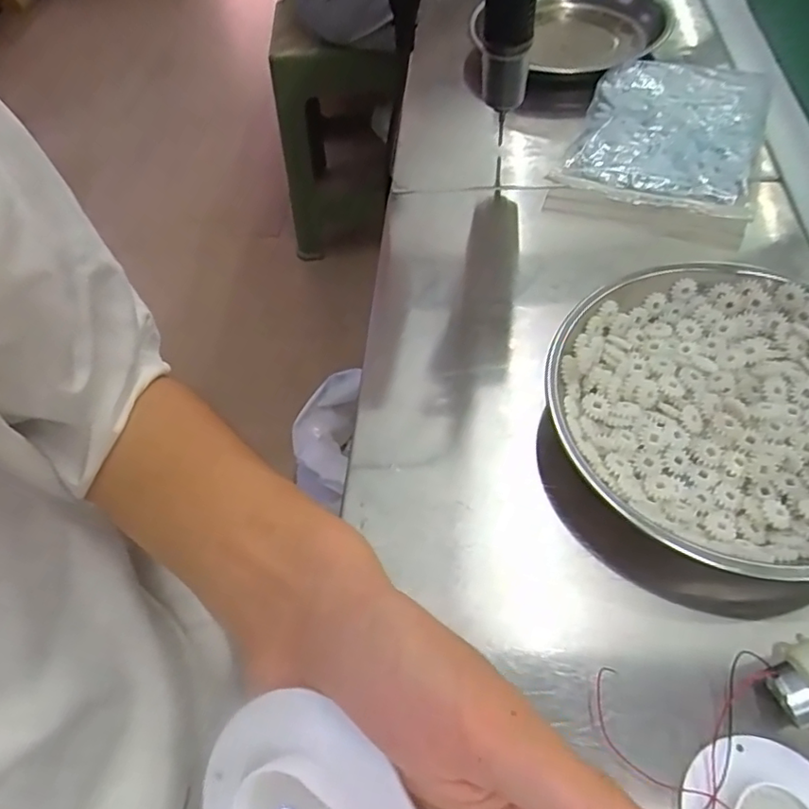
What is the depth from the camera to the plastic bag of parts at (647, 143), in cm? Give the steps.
Opposite edges: (569, 146), (761, 145)
Actual size across the view ≈ 15.6 cm
Size in pixels = √((761 - 569)² + (146 - 145)²) = 192 px
Focal length ≈ 600 px
Distance = focal length · actual size / size in pixels = 600 · 15.6 / 192 = 48.8 cm
